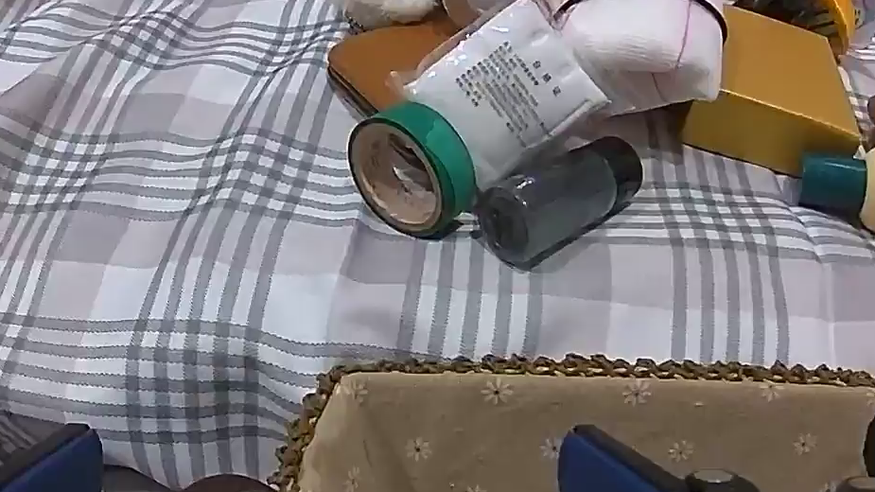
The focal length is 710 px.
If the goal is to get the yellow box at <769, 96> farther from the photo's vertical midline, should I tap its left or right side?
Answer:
left
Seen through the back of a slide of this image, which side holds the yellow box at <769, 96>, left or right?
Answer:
left
